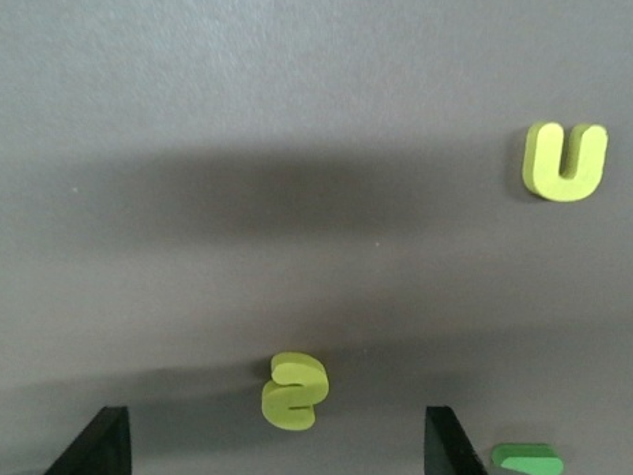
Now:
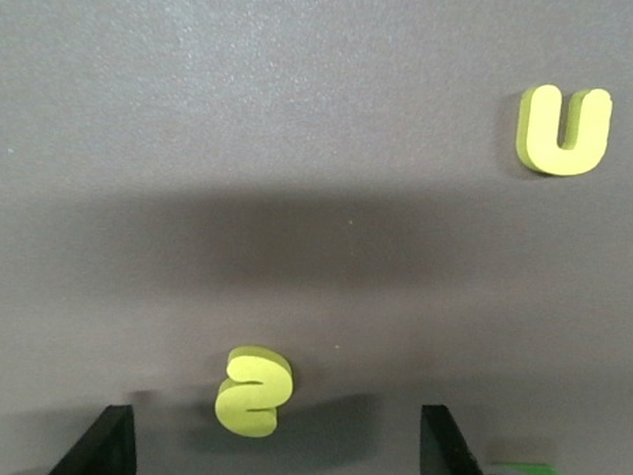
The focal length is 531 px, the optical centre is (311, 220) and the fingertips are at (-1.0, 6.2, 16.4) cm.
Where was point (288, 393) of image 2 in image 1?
[325, 393]
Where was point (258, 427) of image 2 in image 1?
[299, 422]
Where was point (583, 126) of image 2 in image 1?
[582, 159]
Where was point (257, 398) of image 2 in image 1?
[298, 397]
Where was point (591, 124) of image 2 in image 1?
[589, 157]
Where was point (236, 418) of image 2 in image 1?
[280, 415]
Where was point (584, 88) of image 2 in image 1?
[583, 121]
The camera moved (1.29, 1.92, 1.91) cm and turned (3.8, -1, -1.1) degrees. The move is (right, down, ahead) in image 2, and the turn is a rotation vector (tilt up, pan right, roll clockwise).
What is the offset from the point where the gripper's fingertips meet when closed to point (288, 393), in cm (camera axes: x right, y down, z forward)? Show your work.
Match in image 1: (325, 393)
Lens distortion: small
Corrected for the turn = (325, 393) rotated by (-3.8, 1, 1.1) degrees = (331, 433)
Shift in x = 331 - 288 = 43 px
Pixels from centre = 331 - 311 = 20 px
Depth = (focal length × move right - pixels from centre × move ahead) / shift = (531 × 1.29 - 20 × 1.91) / 43 = (684.99 - 38.2) / 43 = 646.79 / 43 = 15.0 cm
Right of the camera = (x - centre x) × depth / focal length = (288 - 311) × 15.0 / 531 = -0.6 cm
Down from the camera = (y - centre y) × depth / focal length = (393 - 220) × 15.0 / 531 = 4.9 cm
From the fingertips = (right, down, depth) - fingertips = (-0.6, 4.9, 15.0) - (-1.0, 6.2, 16.4) = (0.4, -1.3, -1.4) cm
If I closed now, would that point be between the fingertips? maybe
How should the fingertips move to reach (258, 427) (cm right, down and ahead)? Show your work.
Match in image 1: (299, 422)
Lens distortion: small
Corrected for the turn = (299, 422) rotated by (-3.8, 1, 1.1) degrees = (304, 463)
Shift in x = 304 - 258 = 46 px
Pixels from centre = 304 - 311 = -7 px
Depth = (focal length × move right - pixels from centre × move ahead) / shift = (531 × 1.29 - (-7) × 1.91) / 46 = (684.99 - (-13.37)) / 46 = 698.36 / 46 = 15.2 cm
Right of the camera = (x - centre x) × depth / focal length = (258 - 311) × 15.2 / 531 = -1.5 cm
Down from the camera = (y - centre y) × depth / focal length = (427 - 220) × 15.2 / 531 = 5.9 cm
From the fingertips = (right, down, depth) - fingertips = (-1.5, 5.9, 15.2) - (-1.0, 6.2, 16.4) = (-0.5, -0.3, -1.2) cm
If I closed now, would that point be between the fingertips? yes
